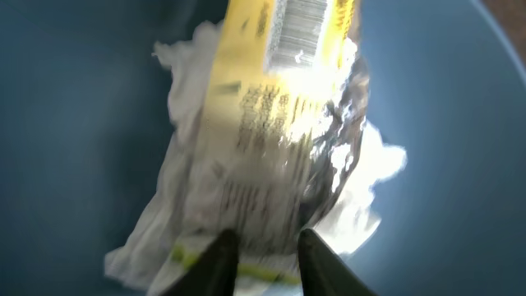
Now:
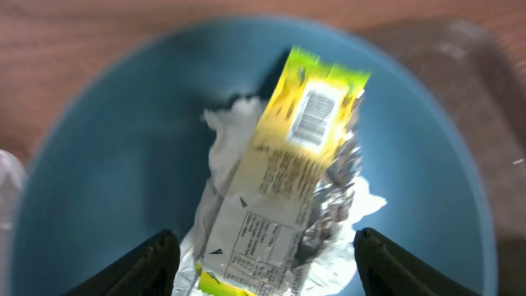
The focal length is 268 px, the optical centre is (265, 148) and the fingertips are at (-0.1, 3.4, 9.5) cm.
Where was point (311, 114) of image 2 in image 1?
[294, 25]
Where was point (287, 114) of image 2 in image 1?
[258, 29]
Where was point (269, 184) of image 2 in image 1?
[249, 138]
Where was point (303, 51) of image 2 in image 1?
out of view
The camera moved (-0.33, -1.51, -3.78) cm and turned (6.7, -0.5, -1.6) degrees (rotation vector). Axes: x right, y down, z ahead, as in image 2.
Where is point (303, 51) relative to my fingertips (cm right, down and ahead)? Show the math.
Match in image 1: out of view, so can't triangulate
Depth by eye ~ 14.8 cm
Right of the camera = (x - centre x) * depth / focal length = (303 - 265) * 14.8 / 268 = 2.1 cm
Down from the camera = (y - centre y) * depth / focal length = (51 - 148) * 14.8 / 268 = -5.4 cm
From the fingertips = (right, down, depth) - fingertips = (2.1, -5.4, 14.8) - (-0.1, 3.4, 9.5) = (2.2, -8.8, 5.3) cm
If I closed now, would that point be between the fingertips? no
